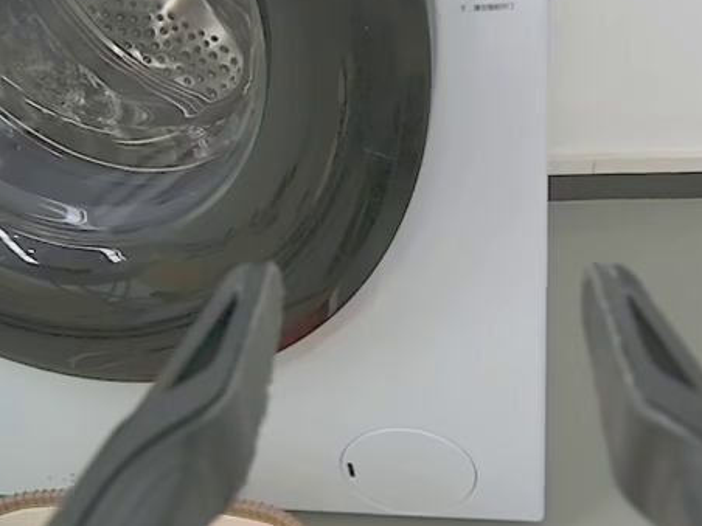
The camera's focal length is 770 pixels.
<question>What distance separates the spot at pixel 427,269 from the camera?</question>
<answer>52.3 centimeters</answer>
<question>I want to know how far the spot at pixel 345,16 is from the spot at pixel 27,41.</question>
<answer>27.7 centimeters</answer>
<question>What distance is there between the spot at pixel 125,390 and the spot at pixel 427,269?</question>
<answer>29.0 centimeters</answer>
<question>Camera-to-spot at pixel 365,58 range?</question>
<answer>39.2 centimeters</answer>
